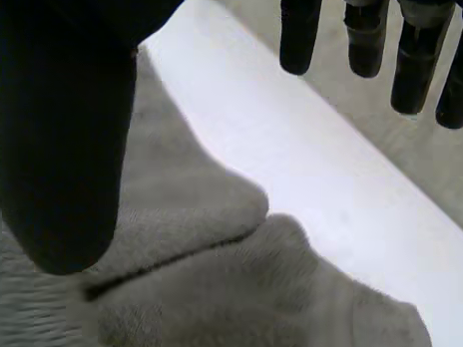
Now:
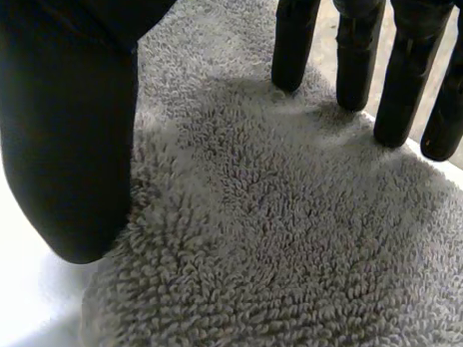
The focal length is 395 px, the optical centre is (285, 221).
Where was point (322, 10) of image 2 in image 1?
[325, 14]
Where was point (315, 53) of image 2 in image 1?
[313, 57]
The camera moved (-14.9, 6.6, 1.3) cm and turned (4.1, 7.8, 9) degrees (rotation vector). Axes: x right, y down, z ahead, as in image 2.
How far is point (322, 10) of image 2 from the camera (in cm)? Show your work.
In image 1: (325, 14)
Lens distortion: small
With the camera's turn undone = (325, 14) rotated by (-4.1, -7.8, -9) degrees = (241, 49)
Disparity in x = 241 − 322 = -81 px
Pixels from centre = 241 − 285 = -44 px
Depth = (focal length × move right − pixels from centre × move ahead) / disparity = (395 × (-14.9) − (-44) × 1.3) / (-81) = (-5885.5 − (-57.2)) / (-81) = -5828.3 / (-81) = 72.0 cm
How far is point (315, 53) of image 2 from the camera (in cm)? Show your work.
In image 1: (313, 57)
Lens distortion: small
With the camera's turn undone = (313, 57) rotated by (-4.1, -7.8, -9) degrees = (236, 90)
Disparity in x = 236 − 315 = -79 px
Pixels from centre = 236 − 285 = -49 px
Depth = (focal length × move right − pixels from centre × move ahead) / disparity = (395 × (-14.9) − (-49) × 1.3) / (-79) = (-5885.5 − (-63.7)) / (-79) = -5821.8 / (-79) = 73.7 cm
